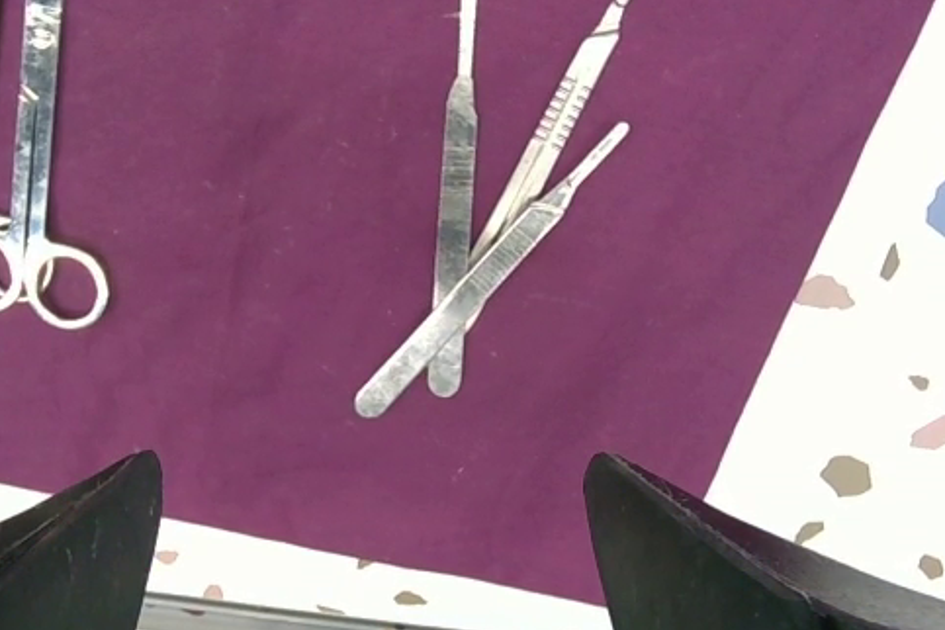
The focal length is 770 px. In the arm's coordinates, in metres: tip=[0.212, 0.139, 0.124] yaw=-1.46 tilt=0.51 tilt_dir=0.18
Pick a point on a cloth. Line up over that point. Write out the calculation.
Cloth: at (257, 69)
Spot straight below the gripper: (388, 313)
Error right in the image ≈ -0.038 m
Error up in the image ≈ 0.075 m
Image right, in the arm's axes = (cos(yaw), sin(yaw)) = (cos(-1.46), sin(-1.46)) = (0.111, -0.994)
Image up, in the arm's axes = (-sin(yaw), cos(yaw)) = (0.994, 0.111)
Move = error right · image right + error up · image up = -0.038 · (0.111, -0.994) + 0.075 · (0.994, 0.111) = (0.070, 0.046) m
New position = tip + move = (0.212, 0.139) + (0.070, 0.046) = (0.282, 0.185) m
Distance to move = √(0.070² + 0.046²) = 0.084 m
Lined up before the move (within 0.02 m)? 0.084 ≥ 0.02, so no
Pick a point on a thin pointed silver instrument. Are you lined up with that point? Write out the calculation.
Thin pointed silver instrument: at (535, 167)
Spot straight below the gripper: (388, 313)
Error right in the image ≈ 0.043 m
Error up in the image ≈ 0.046 m
Image right, in the arm's axes = (cos(yaw), sin(yaw)) = (cos(-1.46), sin(-1.46)) = (0.111, -0.994)
Image up, in the arm's axes = (-sin(yaw), cos(yaw)) = (0.994, 0.111)
Move = error right · image right + error up · image up = 0.043 · (0.111, -0.994) + 0.046 · (0.994, 0.111) = (0.050, -0.038) m
New position = tip + move = (0.212, 0.139) + (0.050, -0.038) = (0.262, 0.101) m
Distance to move = √(0.050² + (-0.038)²) = 0.063 m
Lined up (within 0.02 m)? 0.063 ≥ 0.02, so no
